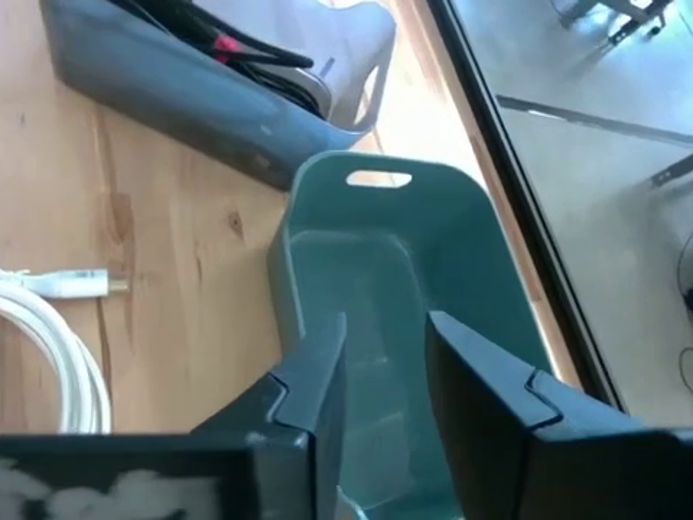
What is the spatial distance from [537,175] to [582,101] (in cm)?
82.5

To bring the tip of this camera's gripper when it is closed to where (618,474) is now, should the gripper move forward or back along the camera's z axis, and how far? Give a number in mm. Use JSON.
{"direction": "back", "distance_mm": 63}

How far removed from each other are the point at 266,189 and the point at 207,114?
0.068 m

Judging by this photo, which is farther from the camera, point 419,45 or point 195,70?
point 419,45

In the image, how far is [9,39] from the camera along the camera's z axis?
277 millimetres

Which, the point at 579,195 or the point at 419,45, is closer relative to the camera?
the point at 419,45

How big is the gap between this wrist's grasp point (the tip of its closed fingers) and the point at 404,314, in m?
0.229

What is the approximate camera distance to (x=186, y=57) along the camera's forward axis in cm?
24.1

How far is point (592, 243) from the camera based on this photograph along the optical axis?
219.8 centimetres

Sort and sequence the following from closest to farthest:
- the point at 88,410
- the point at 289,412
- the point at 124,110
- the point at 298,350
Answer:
the point at 289,412 → the point at 298,350 → the point at 88,410 → the point at 124,110

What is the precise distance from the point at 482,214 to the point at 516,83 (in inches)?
92.86

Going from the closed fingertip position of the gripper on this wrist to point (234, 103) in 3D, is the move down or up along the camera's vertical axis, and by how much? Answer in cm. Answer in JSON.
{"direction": "up", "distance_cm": 10.5}

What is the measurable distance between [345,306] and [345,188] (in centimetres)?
8.0

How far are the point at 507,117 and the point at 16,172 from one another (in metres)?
2.312

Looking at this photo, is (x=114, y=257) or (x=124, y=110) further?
(x=124, y=110)

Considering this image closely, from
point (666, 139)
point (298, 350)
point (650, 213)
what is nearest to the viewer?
point (298, 350)

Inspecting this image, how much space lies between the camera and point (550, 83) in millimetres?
2553

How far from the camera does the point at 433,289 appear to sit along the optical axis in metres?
0.346

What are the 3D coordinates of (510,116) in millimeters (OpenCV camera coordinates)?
(802, -702, 2267)

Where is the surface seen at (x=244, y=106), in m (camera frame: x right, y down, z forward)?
(-0.056, -0.085, 0.259)

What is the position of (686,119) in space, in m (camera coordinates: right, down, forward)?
(2.490, -1.030, 3.353)

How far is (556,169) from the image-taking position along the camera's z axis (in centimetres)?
228.3

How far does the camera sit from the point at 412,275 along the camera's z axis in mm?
351

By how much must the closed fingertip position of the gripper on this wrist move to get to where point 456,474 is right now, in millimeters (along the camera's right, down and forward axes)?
(10, 24, -17)

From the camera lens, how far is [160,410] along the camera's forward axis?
0.239m

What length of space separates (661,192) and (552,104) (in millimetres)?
938

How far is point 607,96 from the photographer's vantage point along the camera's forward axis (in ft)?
9.348
